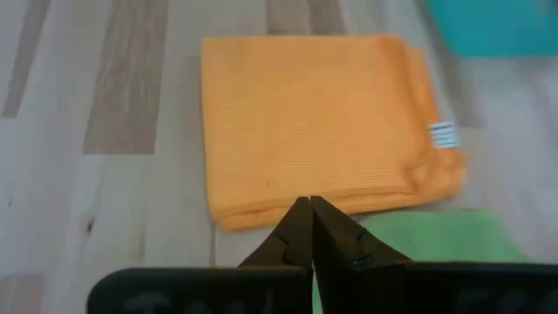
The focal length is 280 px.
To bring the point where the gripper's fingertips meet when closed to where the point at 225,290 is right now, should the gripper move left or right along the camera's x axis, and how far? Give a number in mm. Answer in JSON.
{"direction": "left", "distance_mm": 17}

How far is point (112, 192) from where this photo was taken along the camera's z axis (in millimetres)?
185

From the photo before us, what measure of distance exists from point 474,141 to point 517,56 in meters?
0.149

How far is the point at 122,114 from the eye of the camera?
0.678 feet

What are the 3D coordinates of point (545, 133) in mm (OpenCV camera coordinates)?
(271, -26, 287)

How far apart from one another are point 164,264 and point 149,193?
0.048 m

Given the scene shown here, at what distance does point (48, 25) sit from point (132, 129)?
0.115 metres

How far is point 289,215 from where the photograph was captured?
8.6 centimetres

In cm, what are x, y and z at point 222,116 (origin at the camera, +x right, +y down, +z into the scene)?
(-4.2, -3.0, 20.6)

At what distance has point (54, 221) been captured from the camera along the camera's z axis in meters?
0.172

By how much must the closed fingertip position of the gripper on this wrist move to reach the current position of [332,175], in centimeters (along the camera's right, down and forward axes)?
(2.7, -0.6, 9.4)

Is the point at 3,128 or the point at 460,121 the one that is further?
the point at 460,121

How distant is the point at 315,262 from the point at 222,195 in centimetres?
10.8

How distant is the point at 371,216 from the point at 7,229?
0.231 meters

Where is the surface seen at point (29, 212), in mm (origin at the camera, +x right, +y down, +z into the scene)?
(-154, 33, 171)

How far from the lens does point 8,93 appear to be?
196 millimetres

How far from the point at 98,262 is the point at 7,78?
15.0 centimetres

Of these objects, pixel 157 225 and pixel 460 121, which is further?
pixel 460 121

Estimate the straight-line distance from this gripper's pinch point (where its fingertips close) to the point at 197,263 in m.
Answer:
0.107

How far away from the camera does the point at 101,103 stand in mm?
207

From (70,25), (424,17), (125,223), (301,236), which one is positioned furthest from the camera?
(424,17)

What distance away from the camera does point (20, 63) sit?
206 millimetres

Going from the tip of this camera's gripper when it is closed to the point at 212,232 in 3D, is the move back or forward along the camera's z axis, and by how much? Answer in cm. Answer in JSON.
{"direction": "forward", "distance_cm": 7.9}

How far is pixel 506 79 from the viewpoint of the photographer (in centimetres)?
30.5

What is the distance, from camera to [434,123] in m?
0.229

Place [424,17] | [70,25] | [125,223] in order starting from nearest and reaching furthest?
[125,223] < [70,25] < [424,17]
